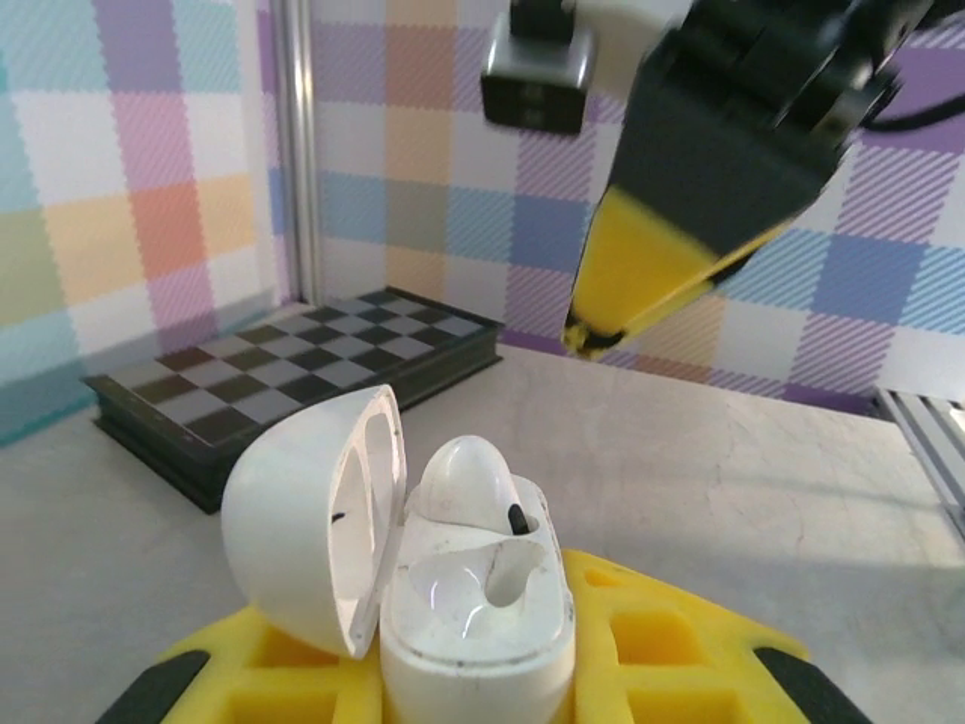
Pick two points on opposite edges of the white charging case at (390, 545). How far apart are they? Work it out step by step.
Physical size ≈ 4.0 cm
Endpoints: (257, 440), (569, 685)
Apparent size = √((569 − 257)² + (685 − 440)²) = 397 px
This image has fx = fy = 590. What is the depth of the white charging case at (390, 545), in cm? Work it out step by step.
Depth = focal length × physical size ÷ apparent size = 590 × 4.0 ÷ 397 = 5.9 cm
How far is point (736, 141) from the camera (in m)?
0.156
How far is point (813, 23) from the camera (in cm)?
16.6
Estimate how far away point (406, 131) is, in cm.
73.6
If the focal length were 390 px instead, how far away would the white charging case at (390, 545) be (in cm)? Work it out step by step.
Depth = focal length × physical size ÷ apparent size = 390 × 4.0 ÷ 397 = 3.9 cm
